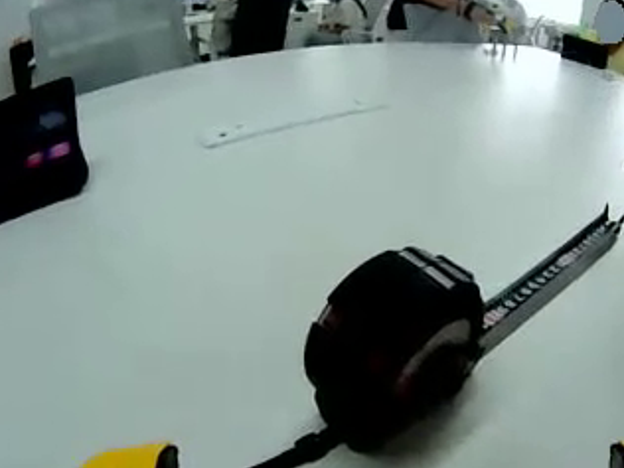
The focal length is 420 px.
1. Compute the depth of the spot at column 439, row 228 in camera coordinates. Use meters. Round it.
0.35 m.
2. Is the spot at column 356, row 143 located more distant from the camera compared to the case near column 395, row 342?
Yes.
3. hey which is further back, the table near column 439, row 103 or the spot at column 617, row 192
The table near column 439, row 103.
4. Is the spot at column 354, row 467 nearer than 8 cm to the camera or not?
No.
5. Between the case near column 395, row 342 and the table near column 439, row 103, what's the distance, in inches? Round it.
25 in.
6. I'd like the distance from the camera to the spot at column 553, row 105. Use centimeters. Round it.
75 cm.
